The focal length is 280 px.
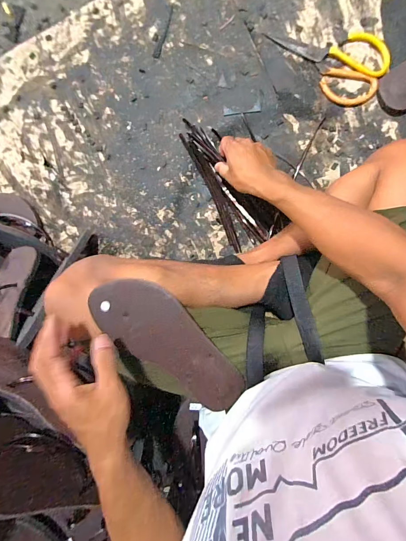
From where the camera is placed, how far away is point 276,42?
478 millimetres

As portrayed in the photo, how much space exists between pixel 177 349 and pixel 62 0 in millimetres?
686

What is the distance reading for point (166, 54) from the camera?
51.6 centimetres

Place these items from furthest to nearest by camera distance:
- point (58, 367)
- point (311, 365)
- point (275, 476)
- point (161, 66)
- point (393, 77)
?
1. point (161, 66)
2. point (393, 77)
3. point (311, 365)
4. point (58, 367)
5. point (275, 476)

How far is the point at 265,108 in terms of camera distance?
19.86 inches

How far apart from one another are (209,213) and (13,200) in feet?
1.377

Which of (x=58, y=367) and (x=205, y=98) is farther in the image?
(x=205, y=98)

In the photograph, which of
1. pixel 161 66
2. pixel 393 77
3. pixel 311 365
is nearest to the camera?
pixel 311 365

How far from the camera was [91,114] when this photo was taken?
22.22 inches

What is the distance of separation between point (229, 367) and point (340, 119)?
0.473 m

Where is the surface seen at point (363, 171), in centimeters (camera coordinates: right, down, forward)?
(23.9, -14.8, 40.0)

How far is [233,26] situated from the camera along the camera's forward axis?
0.485 meters

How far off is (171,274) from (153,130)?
30.1 centimetres

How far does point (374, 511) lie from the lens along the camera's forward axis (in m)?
0.171

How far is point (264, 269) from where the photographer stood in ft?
1.558

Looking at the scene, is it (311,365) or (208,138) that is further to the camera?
(208,138)

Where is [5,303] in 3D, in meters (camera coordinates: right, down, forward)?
(-0.333, 0.054, 0.507)

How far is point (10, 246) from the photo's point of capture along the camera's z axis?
1.833ft

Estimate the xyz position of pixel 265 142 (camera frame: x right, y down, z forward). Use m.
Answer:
(0.120, -0.244, 0.518)

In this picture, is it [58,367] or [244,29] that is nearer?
[58,367]

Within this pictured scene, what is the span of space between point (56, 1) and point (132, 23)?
0.161 metres

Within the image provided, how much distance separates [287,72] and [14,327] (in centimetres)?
63.9

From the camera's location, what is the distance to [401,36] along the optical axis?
1.432 ft
